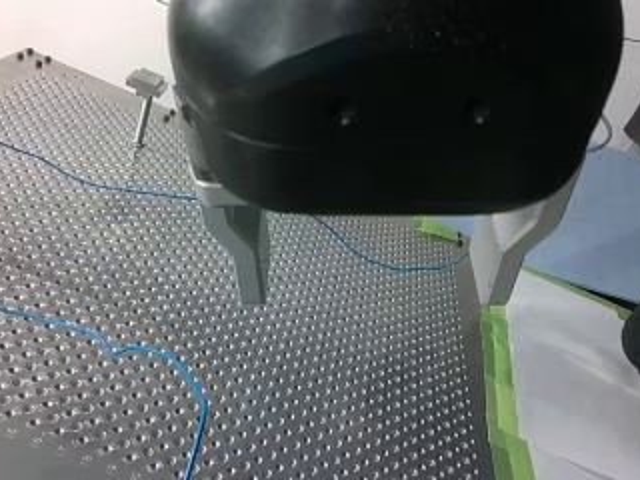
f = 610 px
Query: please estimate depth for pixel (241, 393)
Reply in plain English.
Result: Pixel (241, 393) lies at roughly 58.4 cm from the camera.
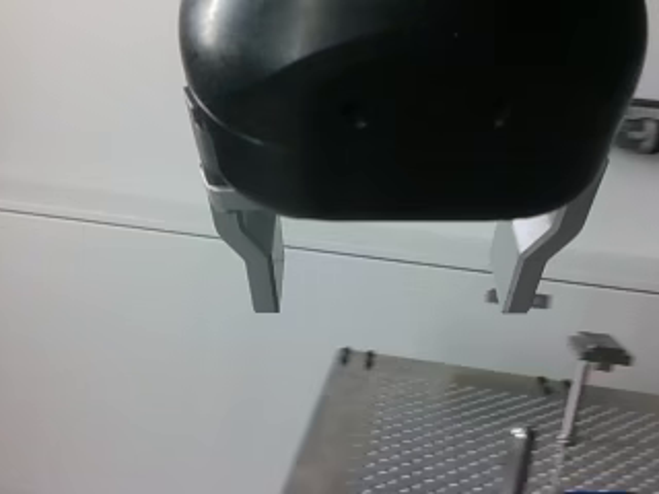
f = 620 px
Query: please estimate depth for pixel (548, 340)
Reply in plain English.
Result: Pixel (548, 340) lies at roughly 119.3 cm from the camera.
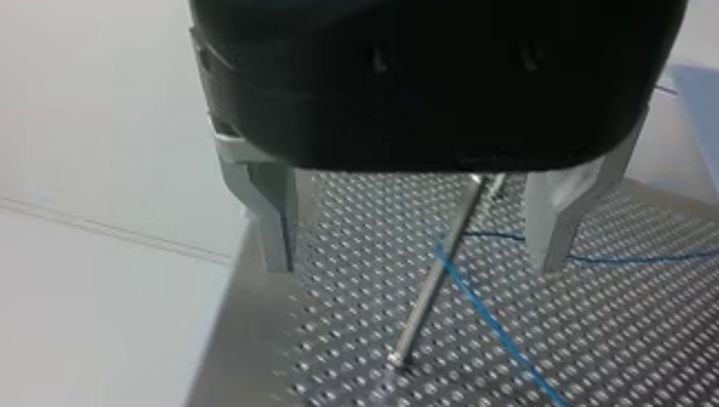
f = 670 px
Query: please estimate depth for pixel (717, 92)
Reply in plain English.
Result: Pixel (717, 92) lies at roughly 129.3 cm from the camera.
